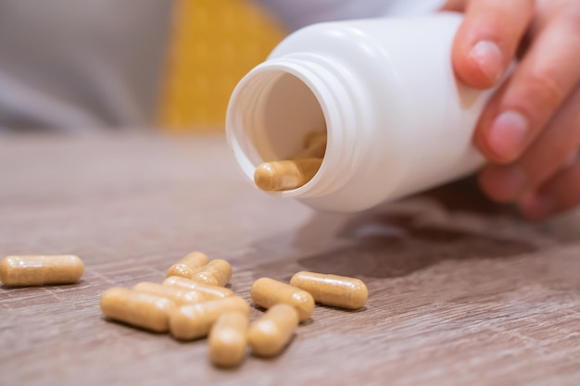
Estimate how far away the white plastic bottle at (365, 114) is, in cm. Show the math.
Edge pixels: (229, 101), (487, 101)
Real size ≈ 7.2 cm
Size in pixels = 487 - 229 = 258 px
Focal length ≈ 1080 px
Depth = focal length * real size / size in pixels = 1080 * 7.2 / 258 = 30.1 cm
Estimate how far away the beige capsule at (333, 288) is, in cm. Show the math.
Edge pixels: (289, 284), (368, 296)
Real size ≈ 2.1 cm
Size in pixels = sqrt((368 - 289)^2 + (296 - 284)^2) = 80 px
Depth = focal length * real size / size in pixels = 1080 * 2.1 / 80 = 28.4 cm
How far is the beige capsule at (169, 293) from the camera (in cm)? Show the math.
Edge pixels: (132, 287), (204, 301)
Real size ≈ 1.8 cm
Size in pixels = sqrt((204 - 132)^2 + (301 - 287)^2) = 73 px
Depth = focal length * real size / size in pixels = 1080 * 1.8 / 73 = 26.6 cm
